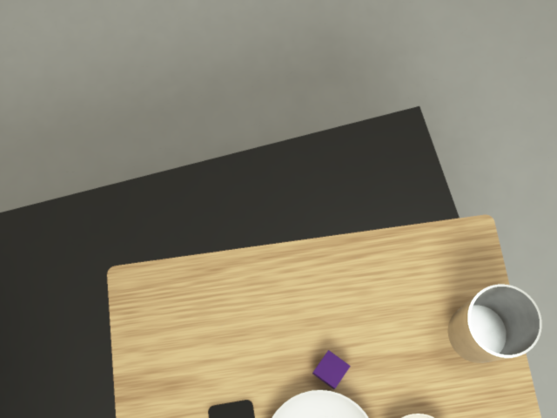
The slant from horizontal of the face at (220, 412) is 0 deg.
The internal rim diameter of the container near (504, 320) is 9 cm.
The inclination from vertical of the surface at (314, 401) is 45 deg.
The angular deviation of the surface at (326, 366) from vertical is 90 deg.
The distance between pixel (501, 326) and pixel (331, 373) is 29 cm.
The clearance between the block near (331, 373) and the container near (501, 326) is 16 cm.
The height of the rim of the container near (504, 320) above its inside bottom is 15 cm.
